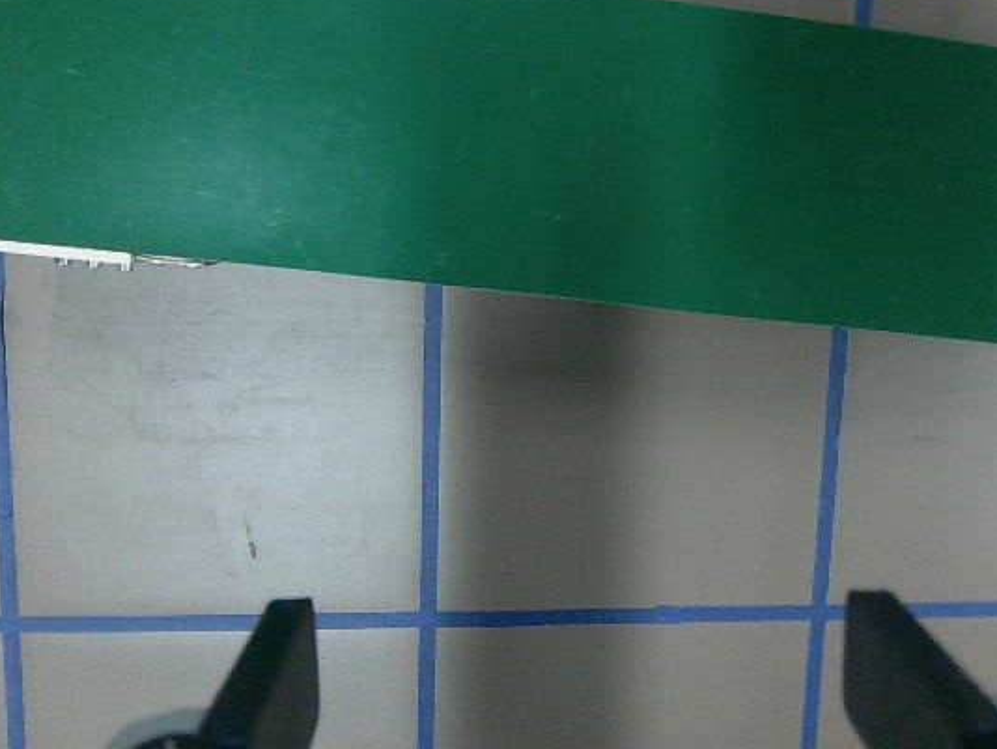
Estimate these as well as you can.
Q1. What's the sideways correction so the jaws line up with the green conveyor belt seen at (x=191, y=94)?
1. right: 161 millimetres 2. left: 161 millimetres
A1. 2. left: 161 millimetres

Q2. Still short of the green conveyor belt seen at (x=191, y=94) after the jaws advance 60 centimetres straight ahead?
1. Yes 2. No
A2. 2. No

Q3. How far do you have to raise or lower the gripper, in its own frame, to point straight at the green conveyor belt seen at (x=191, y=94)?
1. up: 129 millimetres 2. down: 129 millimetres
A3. 1. up: 129 millimetres

